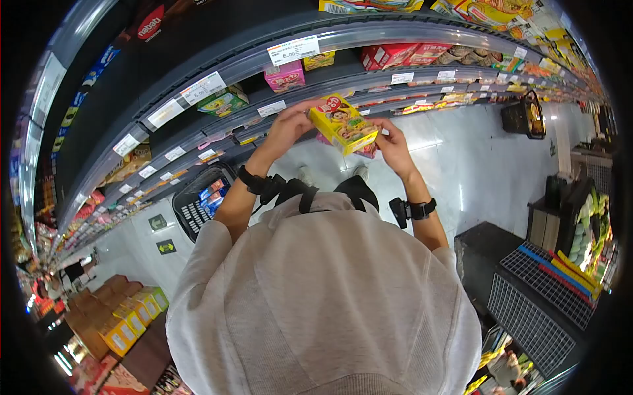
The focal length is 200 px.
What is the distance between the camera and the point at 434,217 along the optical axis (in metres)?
0.391

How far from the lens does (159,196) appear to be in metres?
1.437

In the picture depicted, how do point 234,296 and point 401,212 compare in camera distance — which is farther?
point 401,212

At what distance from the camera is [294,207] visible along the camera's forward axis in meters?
0.522

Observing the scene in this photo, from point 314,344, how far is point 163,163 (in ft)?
2.535

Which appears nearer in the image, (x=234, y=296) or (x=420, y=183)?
(x=234, y=296)

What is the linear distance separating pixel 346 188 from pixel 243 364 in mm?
745

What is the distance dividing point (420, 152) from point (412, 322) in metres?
1.706

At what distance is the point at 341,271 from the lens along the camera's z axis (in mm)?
217

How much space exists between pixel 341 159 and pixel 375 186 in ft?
1.259

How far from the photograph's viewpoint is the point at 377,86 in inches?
26.20

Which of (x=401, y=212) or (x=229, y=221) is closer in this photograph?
(x=229, y=221)

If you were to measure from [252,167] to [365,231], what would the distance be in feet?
0.772

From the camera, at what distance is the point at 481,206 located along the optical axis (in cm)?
171.1

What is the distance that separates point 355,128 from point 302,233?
0.221m

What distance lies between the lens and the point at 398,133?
391mm

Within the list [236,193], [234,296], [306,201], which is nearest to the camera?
[234,296]

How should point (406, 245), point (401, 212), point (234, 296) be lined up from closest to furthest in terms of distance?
point (234, 296)
point (406, 245)
point (401, 212)

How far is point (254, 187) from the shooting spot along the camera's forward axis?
1.259 ft

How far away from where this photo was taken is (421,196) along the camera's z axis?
1.270ft

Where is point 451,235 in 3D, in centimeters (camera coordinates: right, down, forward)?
(138.5, 38.5, 173.5)

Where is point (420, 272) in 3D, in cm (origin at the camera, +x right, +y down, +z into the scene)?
(13.8, 10.1, 23.3)

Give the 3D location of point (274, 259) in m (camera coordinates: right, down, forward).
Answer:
(-0.050, 0.072, 0.224)
